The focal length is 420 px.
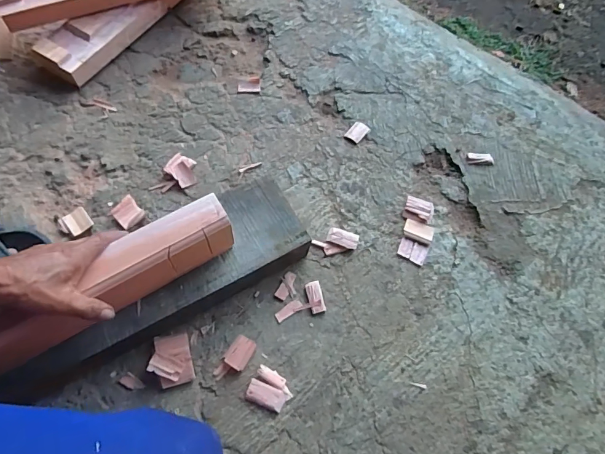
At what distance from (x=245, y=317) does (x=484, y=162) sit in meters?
0.560

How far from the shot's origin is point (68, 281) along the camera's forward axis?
0.482 metres

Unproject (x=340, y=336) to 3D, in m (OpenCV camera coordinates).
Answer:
(0.062, 0.177, 0.674)

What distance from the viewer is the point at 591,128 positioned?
0.901 metres

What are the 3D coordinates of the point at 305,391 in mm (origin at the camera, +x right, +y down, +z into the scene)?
(5, 250, 633)

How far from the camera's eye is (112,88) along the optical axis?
2.885 feet

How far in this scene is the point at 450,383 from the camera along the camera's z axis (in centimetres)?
65.0

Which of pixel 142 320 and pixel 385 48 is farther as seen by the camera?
pixel 385 48

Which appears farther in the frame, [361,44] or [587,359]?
[361,44]

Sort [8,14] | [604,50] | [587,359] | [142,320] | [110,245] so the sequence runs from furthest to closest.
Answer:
[604,50] → [8,14] → [587,359] → [142,320] → [110,245]

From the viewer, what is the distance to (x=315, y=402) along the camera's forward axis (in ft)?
2.058

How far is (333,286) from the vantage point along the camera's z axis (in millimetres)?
712

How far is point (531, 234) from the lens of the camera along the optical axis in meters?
0.779

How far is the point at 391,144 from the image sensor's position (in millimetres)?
853

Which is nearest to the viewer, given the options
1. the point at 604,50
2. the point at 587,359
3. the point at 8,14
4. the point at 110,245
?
the point at 110,245

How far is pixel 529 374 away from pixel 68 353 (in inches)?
27.29

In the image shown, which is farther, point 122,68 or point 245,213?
point 122,68

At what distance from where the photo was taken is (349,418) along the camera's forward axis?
61.9cm

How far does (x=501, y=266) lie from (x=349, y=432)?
15.41 inches

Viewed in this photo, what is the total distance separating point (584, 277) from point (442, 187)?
0.956 ft

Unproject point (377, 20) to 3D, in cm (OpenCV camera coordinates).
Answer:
(18.2, -50.1, 101.4)

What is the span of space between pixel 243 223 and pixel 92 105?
1.466 ft

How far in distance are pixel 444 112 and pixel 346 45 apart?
0.278m
